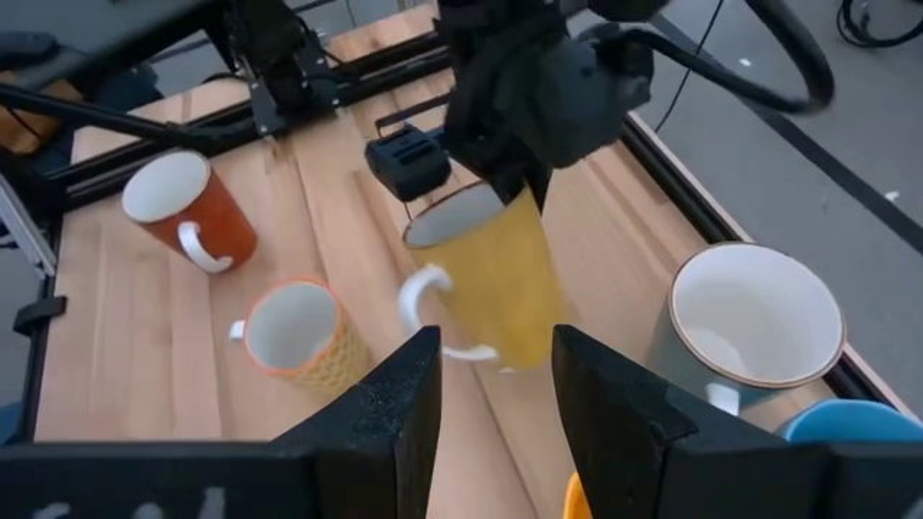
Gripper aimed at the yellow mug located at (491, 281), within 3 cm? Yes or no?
No.
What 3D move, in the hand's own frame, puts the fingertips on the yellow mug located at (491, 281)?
Right: 1.0 cm, then down: 5.8 cm, then forward: 17.3 cm.
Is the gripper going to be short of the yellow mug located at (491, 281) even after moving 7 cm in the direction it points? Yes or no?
Yes.
